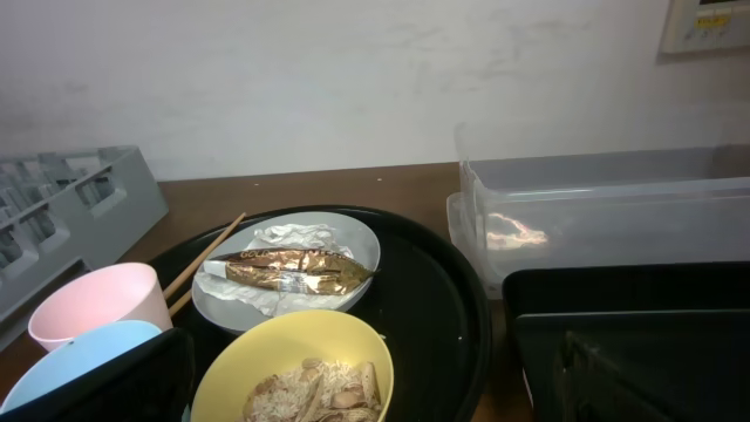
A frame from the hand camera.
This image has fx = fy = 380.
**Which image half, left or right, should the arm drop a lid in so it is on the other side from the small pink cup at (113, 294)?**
Right.

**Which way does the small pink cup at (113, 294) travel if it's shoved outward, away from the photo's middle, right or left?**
Left.

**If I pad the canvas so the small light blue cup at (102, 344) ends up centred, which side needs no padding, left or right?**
Right.

